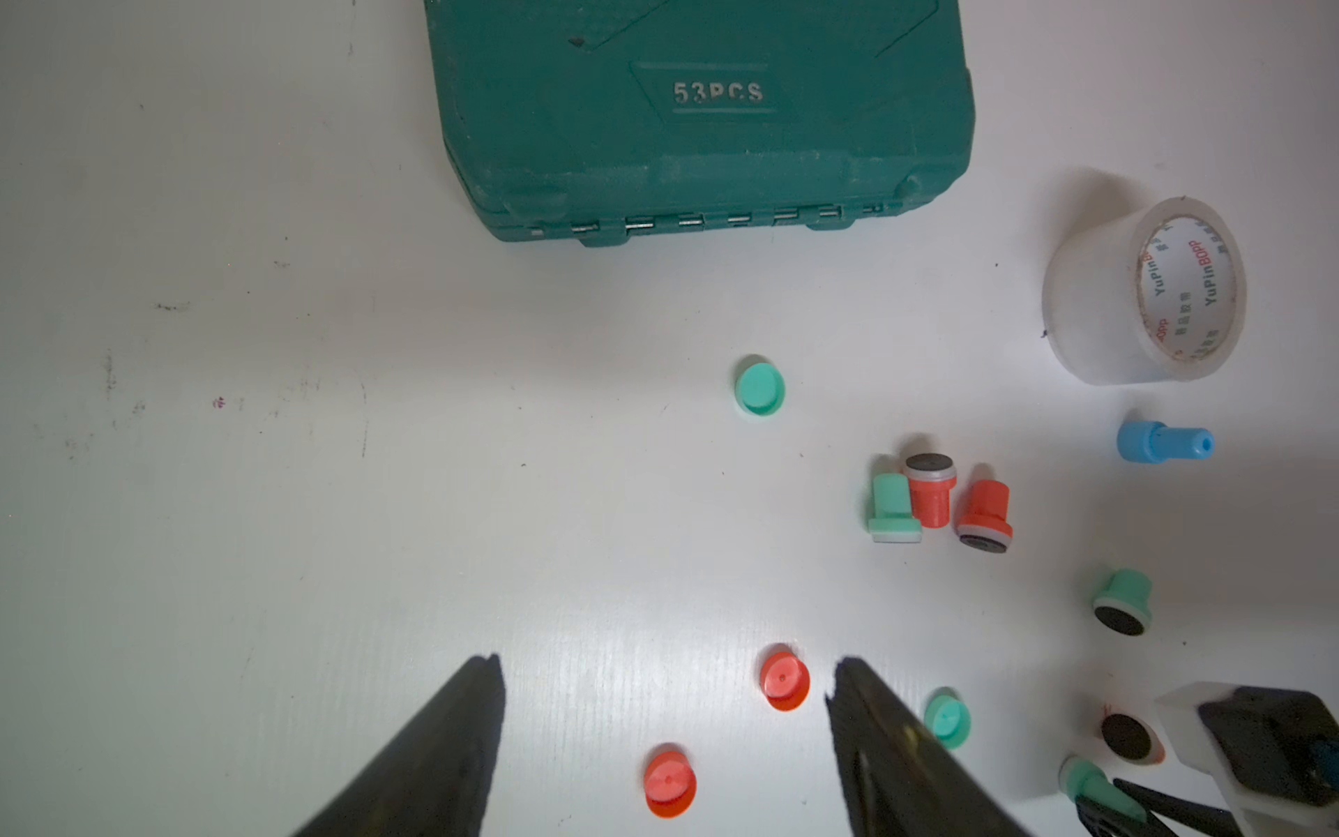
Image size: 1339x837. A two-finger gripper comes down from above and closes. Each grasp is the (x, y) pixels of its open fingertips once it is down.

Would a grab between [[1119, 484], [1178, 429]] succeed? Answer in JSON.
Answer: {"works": true}

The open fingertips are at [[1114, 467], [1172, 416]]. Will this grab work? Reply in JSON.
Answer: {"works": true}

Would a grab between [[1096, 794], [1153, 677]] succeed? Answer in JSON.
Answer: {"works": false, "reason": "blocked"}

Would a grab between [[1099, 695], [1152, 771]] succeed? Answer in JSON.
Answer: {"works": true}

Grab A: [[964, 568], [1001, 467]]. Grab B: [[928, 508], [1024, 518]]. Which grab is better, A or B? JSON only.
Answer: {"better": "A", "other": "blocked"}

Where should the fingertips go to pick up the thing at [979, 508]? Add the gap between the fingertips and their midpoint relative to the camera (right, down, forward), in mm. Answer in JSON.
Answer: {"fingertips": [[965, 557], [990, 469]], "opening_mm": 52, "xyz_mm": [186, 54, 280]}

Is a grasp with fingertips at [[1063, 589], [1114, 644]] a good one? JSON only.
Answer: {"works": false, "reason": "slips"}

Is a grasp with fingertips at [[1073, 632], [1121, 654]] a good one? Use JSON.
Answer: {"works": false, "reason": "misses"}

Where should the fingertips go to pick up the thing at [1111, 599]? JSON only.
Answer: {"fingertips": [[1080, 587], [1130, 639]]}

